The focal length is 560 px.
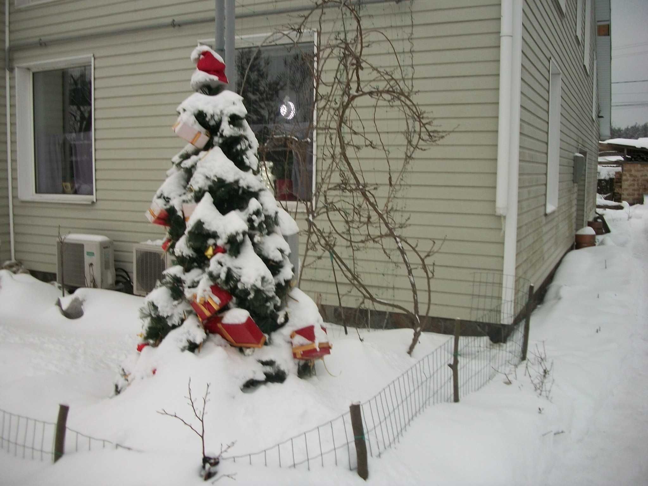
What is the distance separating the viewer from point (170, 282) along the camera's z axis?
3.49 meters

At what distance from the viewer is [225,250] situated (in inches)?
129

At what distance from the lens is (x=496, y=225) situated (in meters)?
5.31

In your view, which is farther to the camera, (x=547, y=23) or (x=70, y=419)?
(x=547, y=23)

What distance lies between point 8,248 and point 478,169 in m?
6.86

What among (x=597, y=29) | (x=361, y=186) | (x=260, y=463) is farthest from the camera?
(x=597, y=29)

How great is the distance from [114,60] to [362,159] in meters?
3.72

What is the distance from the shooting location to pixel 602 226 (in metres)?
14.0

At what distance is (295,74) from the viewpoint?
6301mm

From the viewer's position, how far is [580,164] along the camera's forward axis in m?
10.5

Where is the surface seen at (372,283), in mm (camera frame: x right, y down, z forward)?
(498, 423, 5785)

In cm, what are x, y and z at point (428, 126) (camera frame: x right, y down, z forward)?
(102, -113, 544)

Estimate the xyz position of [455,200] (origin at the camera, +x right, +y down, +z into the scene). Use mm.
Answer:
(1280, -413, 5441)

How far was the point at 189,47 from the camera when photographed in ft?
21.7

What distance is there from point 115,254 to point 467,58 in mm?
4929

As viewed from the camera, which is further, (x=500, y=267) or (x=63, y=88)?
(x=63, y=88)

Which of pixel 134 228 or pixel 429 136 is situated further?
pixel 134 228

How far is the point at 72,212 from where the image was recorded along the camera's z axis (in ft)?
25.2

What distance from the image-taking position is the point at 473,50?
5.27m

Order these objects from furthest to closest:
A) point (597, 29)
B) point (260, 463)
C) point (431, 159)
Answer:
point (597, 29) → point (431, 159) → point (260, 463)

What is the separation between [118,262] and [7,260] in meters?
2.14

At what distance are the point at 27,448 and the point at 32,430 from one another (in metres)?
0.20

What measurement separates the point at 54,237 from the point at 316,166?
4.18 metres
